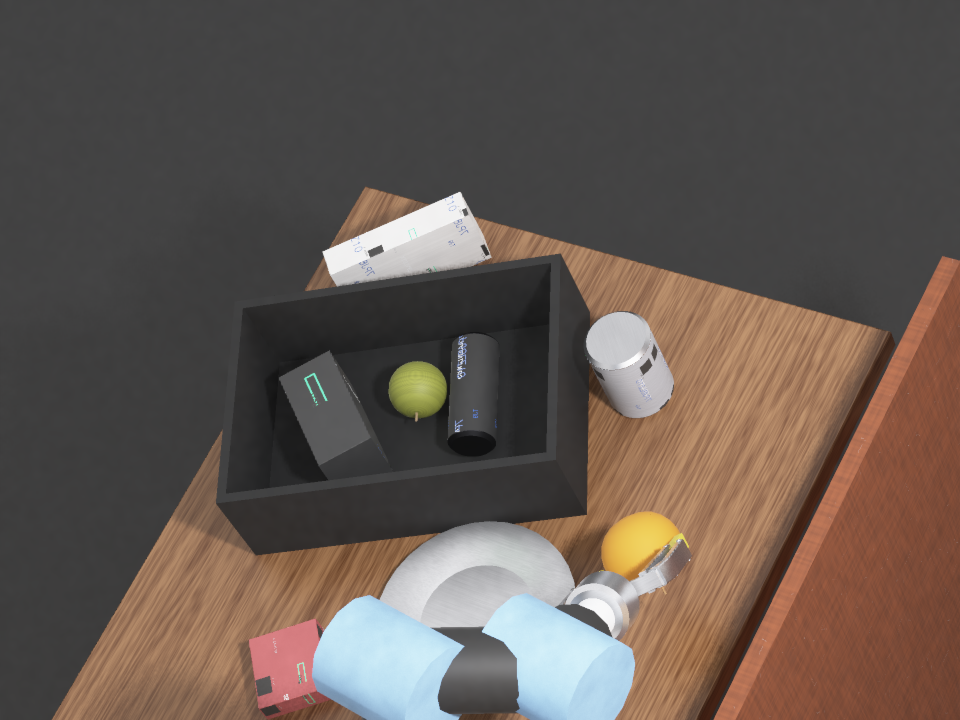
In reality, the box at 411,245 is 0.07 metres wide.
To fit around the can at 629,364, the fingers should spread 0.07 metres.
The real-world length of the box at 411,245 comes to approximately 0.17 metres.
